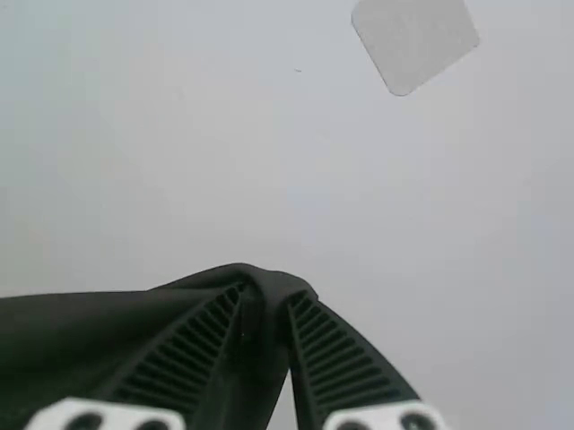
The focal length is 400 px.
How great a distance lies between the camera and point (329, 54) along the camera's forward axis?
11.07 inches

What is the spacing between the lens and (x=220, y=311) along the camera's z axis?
0.350ft

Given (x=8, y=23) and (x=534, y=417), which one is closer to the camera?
(x=8, y=23)

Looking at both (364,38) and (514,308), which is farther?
(514,308)

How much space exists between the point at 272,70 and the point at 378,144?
92 millimetres

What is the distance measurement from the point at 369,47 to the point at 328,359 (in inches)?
9.60

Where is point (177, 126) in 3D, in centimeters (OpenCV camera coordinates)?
(-8.6, -6.4, 29.2)

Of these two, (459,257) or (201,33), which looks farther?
(459,257)

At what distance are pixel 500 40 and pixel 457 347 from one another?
22.8 centimetres

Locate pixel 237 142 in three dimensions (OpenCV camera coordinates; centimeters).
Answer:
(-4.3, -5.3, 29.5)

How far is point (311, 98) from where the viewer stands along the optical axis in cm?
28.9

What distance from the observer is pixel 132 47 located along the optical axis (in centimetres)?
28.0

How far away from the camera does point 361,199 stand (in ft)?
0.998

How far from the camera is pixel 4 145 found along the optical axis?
0.292 metres

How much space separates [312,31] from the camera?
10.93 inches

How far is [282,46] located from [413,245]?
0.568 feet

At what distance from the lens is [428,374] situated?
32.5 centimetres

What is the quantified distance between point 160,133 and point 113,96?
0.133 feet

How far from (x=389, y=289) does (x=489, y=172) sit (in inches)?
4.49

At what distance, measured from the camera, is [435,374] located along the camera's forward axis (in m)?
0.325

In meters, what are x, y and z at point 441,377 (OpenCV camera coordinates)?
(0.116, 0.130, 0.325)
